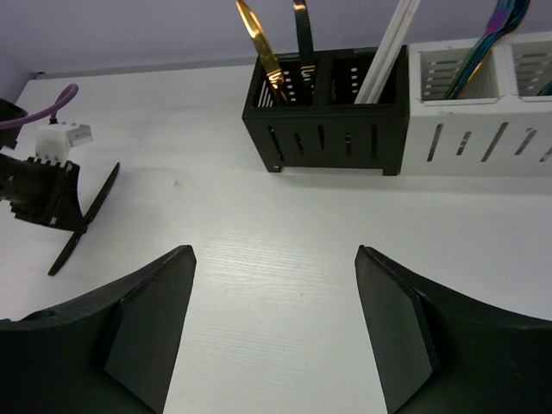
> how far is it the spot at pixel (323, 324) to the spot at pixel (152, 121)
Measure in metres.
0.474 m
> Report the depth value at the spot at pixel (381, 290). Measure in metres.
0.111 m
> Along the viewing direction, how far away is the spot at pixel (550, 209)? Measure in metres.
0.402 m
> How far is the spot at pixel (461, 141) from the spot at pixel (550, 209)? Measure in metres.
0.144 m
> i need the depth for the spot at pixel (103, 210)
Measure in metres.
0.568 m
